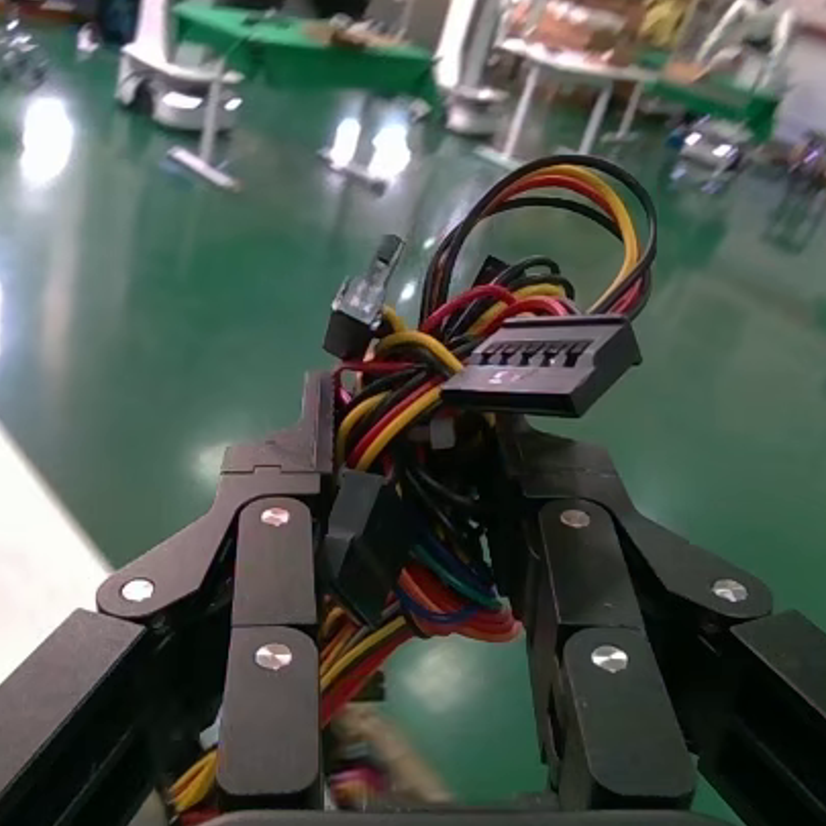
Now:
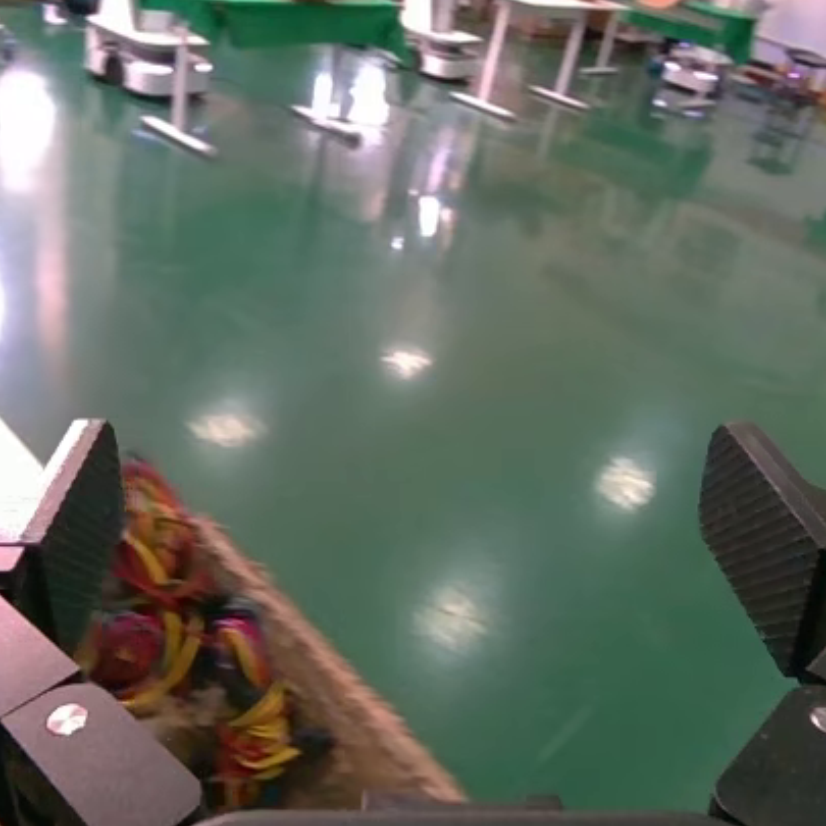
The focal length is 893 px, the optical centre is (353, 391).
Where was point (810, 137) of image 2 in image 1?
[825, 219]
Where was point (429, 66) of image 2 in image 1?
[454, 120]
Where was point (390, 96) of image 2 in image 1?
[414, 147]
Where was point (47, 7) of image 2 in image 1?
[83, 33]
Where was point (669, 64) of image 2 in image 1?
[690, 137]
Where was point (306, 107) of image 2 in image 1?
[329, 150]
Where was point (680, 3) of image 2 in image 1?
[703, 78]
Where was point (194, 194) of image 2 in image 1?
[215, 229]
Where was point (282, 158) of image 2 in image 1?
[304, 199]
